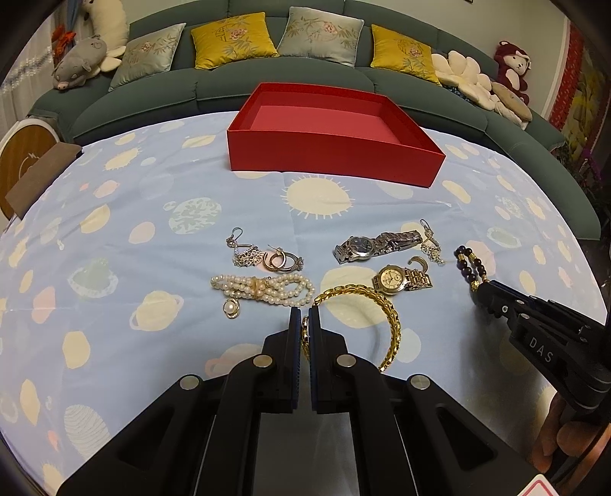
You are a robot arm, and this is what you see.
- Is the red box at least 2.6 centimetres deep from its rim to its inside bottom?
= yes
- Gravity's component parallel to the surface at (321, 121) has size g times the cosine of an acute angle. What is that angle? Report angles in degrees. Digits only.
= 89
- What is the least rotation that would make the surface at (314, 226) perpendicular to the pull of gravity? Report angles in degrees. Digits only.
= 0
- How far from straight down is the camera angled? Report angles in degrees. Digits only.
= 38
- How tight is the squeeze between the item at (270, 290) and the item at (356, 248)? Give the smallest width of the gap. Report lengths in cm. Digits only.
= 2.8
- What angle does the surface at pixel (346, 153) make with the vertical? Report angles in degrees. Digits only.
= 1
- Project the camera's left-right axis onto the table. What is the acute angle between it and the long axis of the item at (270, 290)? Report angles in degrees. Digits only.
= 0
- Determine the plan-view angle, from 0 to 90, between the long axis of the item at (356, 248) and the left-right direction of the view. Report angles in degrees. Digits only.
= 11
